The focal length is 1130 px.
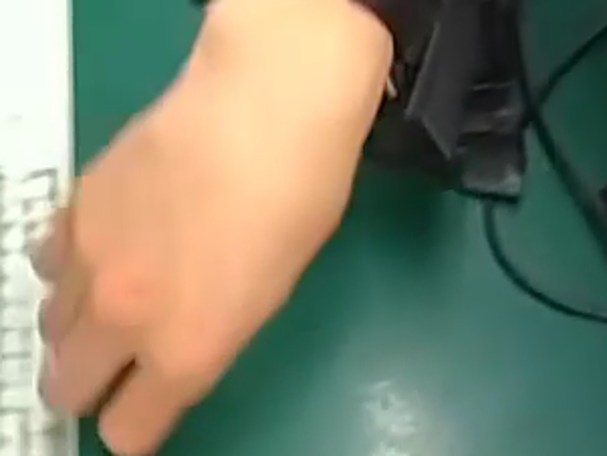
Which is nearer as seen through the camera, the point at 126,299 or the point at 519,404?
the point at 126,299

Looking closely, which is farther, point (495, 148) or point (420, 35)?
point (495, 148)

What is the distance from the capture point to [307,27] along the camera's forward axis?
33.1 centimetres

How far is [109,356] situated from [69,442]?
7.2 cm

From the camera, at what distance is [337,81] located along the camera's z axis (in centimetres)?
33.6

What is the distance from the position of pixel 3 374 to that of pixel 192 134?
0.477 feet

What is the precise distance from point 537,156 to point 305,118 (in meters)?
0.147

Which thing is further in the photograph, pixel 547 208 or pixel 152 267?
pixel 547 208

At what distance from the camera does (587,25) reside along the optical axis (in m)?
0.479

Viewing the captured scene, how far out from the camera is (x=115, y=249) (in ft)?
1.111

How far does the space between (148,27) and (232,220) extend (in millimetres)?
262

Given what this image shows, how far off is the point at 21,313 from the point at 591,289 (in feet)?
0.716

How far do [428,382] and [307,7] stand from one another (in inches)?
6.10

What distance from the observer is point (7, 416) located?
0.414m

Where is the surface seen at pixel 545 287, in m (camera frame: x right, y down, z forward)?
(0.091, 0.022, 0.433)

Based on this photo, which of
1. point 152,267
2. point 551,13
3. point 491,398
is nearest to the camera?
point 152,267

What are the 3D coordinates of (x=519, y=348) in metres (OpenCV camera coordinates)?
(0.080, 0.045, 0.425)

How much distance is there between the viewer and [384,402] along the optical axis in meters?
0.414

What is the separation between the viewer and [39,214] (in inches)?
17.87

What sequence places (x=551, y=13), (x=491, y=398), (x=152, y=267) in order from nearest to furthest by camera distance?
1. (x=152, y=267)
2. (x=491, y=398)
3. (x=551, y=13)

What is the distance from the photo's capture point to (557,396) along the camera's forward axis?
417 millimetres

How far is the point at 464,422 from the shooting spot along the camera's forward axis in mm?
413

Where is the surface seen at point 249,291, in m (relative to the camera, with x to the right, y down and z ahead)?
(-0.017, 0.019, 0.345)
